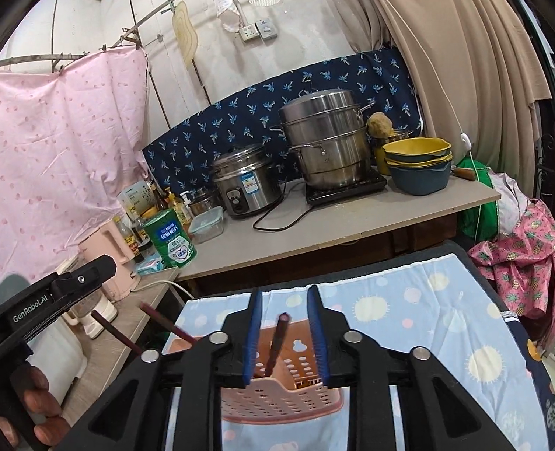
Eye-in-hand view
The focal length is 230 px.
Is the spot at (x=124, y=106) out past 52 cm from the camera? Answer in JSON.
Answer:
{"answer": true}
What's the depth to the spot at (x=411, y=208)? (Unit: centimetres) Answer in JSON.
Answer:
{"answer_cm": 56.1}
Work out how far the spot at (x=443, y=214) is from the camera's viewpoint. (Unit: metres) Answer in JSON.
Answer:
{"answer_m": 0.497}
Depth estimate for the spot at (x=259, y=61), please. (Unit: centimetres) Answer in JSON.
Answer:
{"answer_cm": 95.2}
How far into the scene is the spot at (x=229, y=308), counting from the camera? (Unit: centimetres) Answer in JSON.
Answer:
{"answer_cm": 48.3}
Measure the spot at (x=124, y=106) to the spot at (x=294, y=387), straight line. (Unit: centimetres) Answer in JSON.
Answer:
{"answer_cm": 136.2}
